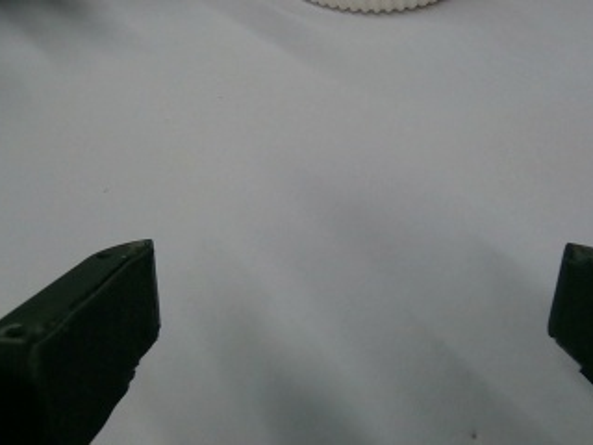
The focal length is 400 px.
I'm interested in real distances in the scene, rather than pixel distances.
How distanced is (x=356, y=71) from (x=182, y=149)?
0.098 metres

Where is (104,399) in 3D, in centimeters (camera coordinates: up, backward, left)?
(-3.0, -7.0, 3.3)

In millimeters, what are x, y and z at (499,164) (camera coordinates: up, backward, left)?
(24, -160, -83)

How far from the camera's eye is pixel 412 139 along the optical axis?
17.5 cm

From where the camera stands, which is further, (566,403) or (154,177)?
(154,177)

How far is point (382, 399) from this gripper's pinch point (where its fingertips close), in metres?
0.046

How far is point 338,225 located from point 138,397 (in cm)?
8.8

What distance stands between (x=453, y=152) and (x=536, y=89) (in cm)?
5.9

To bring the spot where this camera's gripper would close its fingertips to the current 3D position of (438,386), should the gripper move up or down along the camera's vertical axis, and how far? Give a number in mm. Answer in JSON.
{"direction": "down", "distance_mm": 41}

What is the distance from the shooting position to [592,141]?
160 mm

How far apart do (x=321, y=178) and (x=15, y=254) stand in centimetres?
12.8

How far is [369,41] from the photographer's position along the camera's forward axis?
0.225 m

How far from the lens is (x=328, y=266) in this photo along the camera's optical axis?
0.143m

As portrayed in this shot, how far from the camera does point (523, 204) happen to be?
0.147 meters

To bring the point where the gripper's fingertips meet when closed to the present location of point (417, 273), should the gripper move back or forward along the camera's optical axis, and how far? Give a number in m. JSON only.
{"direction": "forward", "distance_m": 0.025}

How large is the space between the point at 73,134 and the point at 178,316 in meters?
0.128

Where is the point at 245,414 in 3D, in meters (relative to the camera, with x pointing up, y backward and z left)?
(-0.056, -0.118, 0.015)

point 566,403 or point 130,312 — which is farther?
point 566,403

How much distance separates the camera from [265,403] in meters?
0.119

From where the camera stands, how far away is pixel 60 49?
10.55 inches

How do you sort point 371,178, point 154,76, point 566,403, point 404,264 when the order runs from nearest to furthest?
point 566,403
point 404,264
point 371,178
point 154,76

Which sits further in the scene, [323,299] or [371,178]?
[371,178]

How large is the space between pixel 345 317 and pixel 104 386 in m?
0.078

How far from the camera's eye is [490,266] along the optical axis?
13.4cm

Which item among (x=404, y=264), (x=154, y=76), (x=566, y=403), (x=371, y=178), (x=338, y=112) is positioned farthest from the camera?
(x=154, y=76)

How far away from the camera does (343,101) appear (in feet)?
0.644

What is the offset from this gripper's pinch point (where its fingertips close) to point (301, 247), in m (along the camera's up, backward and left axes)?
(-0.003, -0.038, 0.012)
